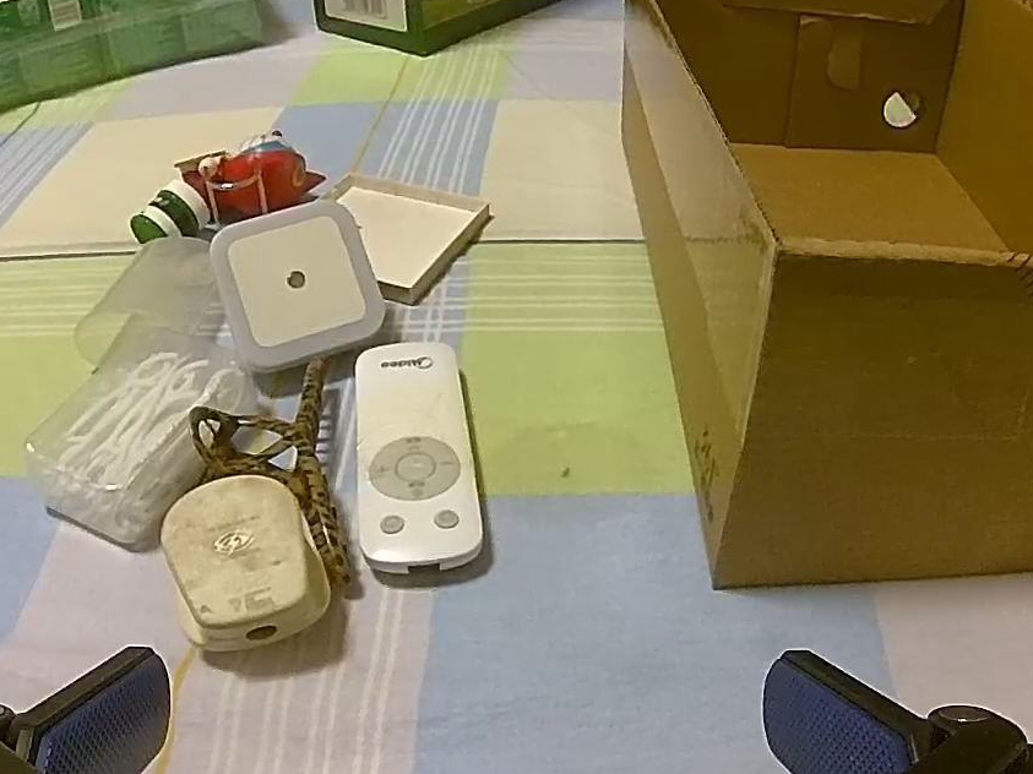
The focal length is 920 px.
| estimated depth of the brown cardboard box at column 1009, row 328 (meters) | 0.213 |
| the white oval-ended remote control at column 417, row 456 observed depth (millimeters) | 324 |
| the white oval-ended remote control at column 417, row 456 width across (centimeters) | 4.1 |
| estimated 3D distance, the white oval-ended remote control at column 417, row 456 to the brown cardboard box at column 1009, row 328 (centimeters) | 19.9 |
